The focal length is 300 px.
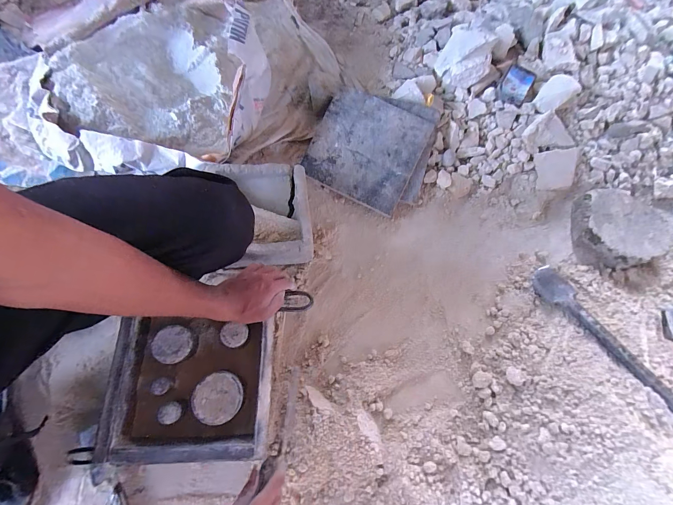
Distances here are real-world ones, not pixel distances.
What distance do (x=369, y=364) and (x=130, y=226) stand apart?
47.5cm

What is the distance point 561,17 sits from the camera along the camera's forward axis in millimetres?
812

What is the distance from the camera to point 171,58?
768 millimetres

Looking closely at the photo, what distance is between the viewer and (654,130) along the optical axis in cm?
79.5

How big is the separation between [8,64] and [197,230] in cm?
84.3

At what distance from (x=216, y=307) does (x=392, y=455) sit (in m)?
0.413

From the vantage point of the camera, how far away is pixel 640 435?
0.495 meters

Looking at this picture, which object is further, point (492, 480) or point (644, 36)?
point (644, 36)

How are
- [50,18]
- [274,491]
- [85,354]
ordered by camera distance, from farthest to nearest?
[50,18]
[85,354]
[274,491]

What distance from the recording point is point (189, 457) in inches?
17.13

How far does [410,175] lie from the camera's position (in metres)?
0.725

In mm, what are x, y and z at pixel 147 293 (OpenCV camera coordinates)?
(-196, 42, 315)

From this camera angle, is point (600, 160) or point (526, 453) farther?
point (600, 160)

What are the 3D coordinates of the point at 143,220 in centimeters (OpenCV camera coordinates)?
(-23.7, -3.9, 37.4)

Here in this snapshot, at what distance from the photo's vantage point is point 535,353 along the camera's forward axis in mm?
604

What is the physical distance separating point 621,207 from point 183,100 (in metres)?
1.070

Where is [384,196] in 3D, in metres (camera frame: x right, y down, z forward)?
(0.113, -0.131, 0.710)

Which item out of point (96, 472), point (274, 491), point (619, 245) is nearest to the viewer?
point (274, 491)

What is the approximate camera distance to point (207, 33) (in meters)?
0.803

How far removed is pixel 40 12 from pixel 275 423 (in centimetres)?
116.0

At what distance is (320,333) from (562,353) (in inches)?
18.97

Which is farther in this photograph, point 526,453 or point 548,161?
point 548,161

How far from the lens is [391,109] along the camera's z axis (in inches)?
28.77
